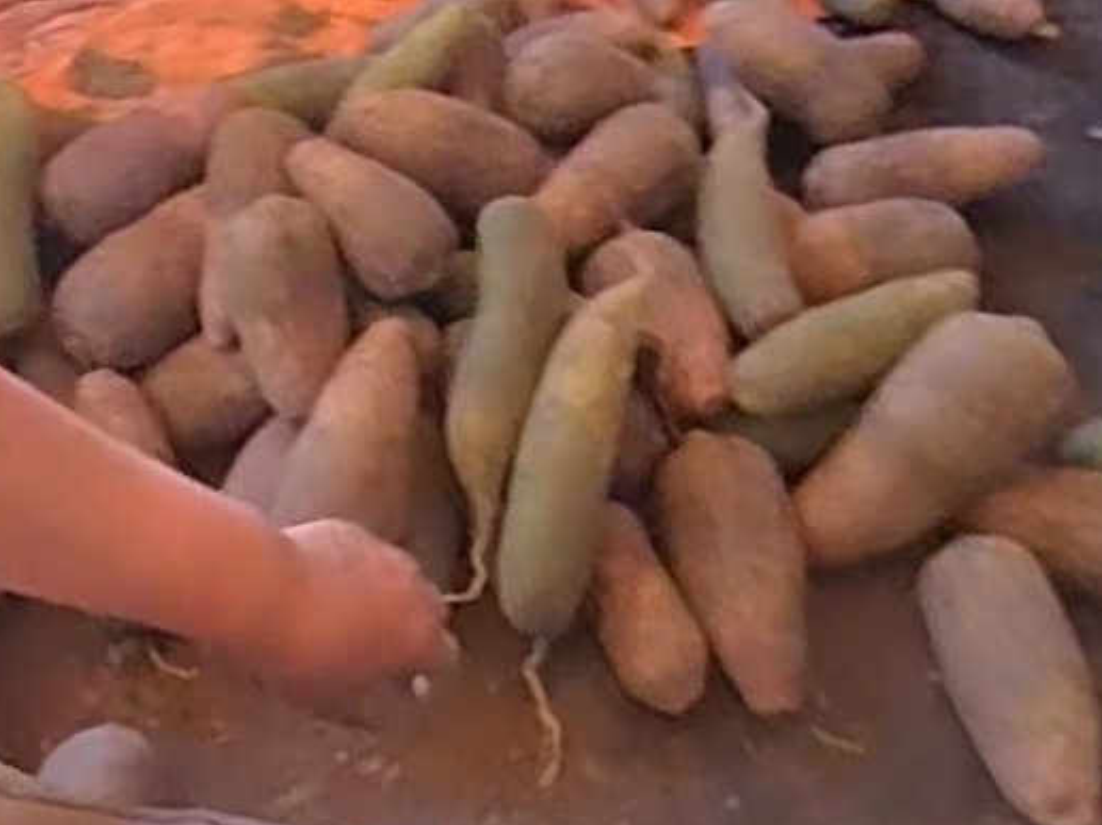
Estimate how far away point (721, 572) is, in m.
0.730
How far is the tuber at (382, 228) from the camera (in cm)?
84.5
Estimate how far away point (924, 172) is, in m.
0.977
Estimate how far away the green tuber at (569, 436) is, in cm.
78.2
